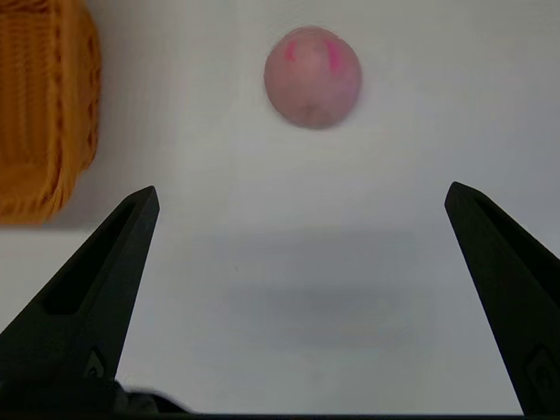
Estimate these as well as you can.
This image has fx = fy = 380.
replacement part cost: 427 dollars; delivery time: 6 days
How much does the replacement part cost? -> The replacement part costs 427 dollars.
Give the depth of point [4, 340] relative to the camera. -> 6.8 centimeters
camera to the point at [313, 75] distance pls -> 24.7 centimeters
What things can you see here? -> A round pinkish object with bright pink marks, part of an orange-brown woven basket, and two dark gripper fingers over a white surface.
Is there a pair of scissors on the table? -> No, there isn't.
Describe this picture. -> A gripper's two dark fingers are open over a white surface, with a round, dusty-pink object beyond them and the edge of a woven basket at the upper left.
